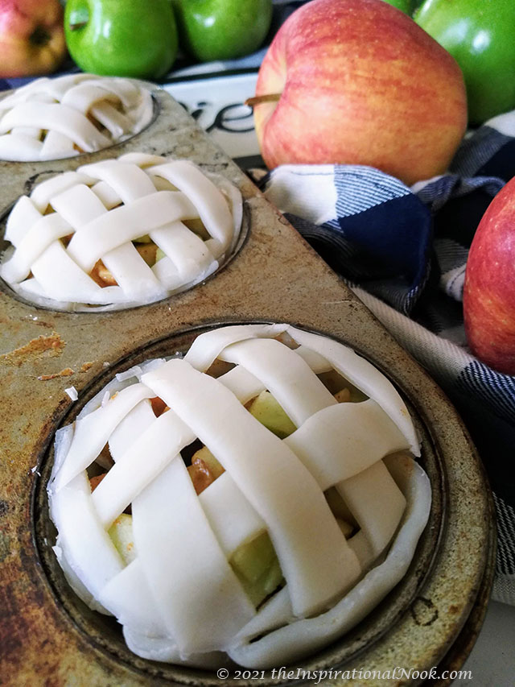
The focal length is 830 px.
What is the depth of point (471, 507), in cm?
15.7
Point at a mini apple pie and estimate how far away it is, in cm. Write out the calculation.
Pixel: (238, 498)
Opposite edges: (55, 550), (418, 444)
Size in the image = sqrt((418 - 55)^2 + (550 - 444)^2) = 378 px
Physical size ≈ 6.8 cm
Depth = focal length * physical size / size in the image = 830 * 6.8 / 378 = 14.9 cm
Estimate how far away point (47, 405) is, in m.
0.18
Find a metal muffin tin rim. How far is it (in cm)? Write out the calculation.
Pixel: (314, 659)
Opposite edges: (30, 511), (430, 569)
Size in the image = sqrt((430 - 30)^2 + (569 - 511)^2) = 404 px
Physical size ≈ 7.3 cm
Depth = focal length * physical size / size in the image = 830 * 7.3 / 404 = 15.0 cm
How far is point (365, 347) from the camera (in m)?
0.19
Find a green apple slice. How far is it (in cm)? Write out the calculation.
Pixel: (257, 568)
Opposite edges: (253, 538), (261, 602)
Size in the image = sqrt((261 - 253)^2 + (602 - 538)^2) = 64 px
Physical size ≈ 1.1 cm
Depth = focal length * physical size / size in the image = 830 * 1.1 / 64 = 14.3 cm
